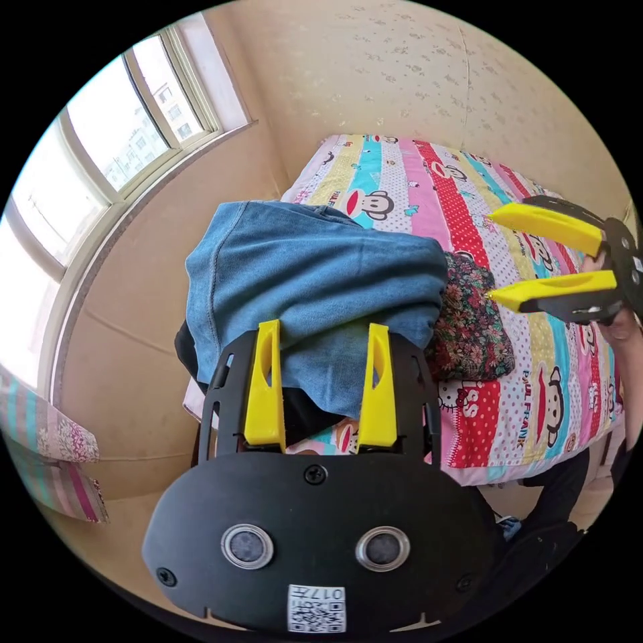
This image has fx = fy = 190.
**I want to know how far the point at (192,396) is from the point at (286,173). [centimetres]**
156.7 centimetres

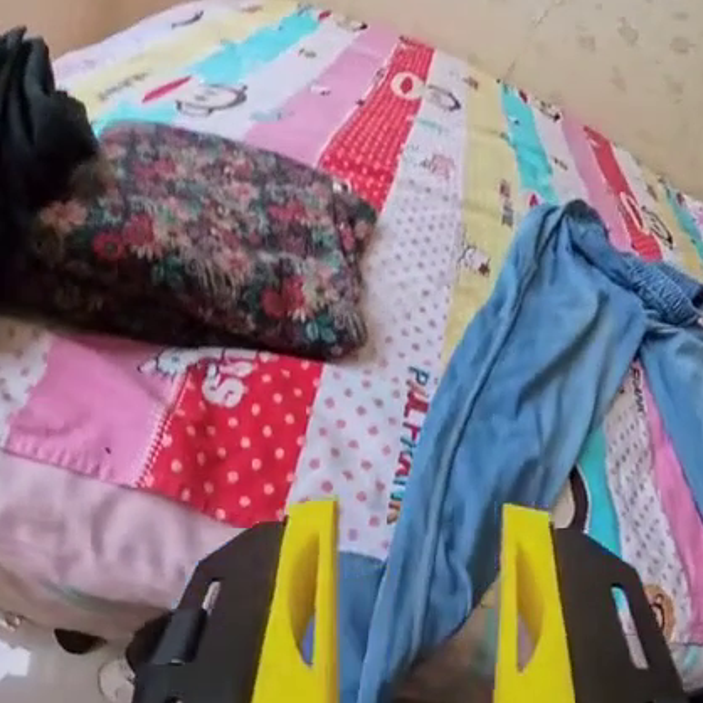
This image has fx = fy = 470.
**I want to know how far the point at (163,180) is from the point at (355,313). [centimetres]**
22.3 centimetres

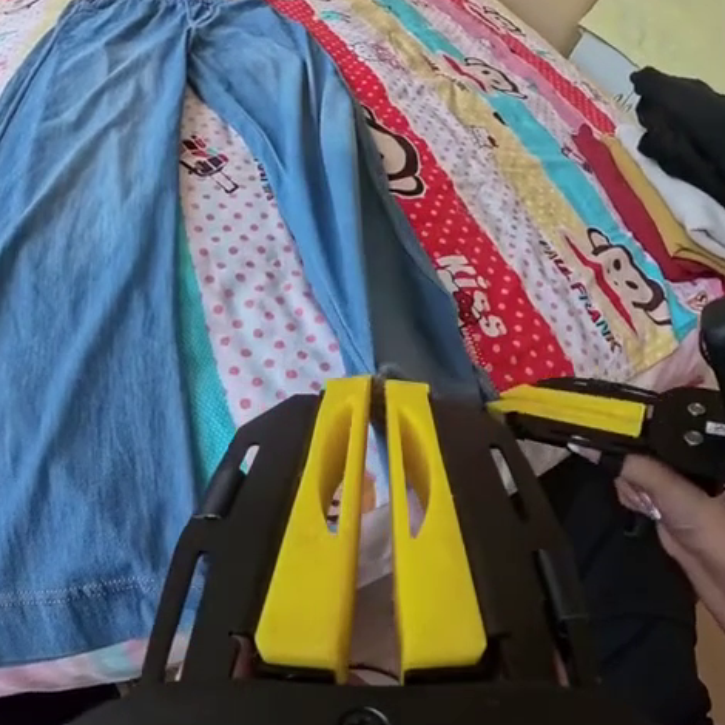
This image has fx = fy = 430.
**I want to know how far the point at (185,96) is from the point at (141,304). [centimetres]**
35.1 centimetres

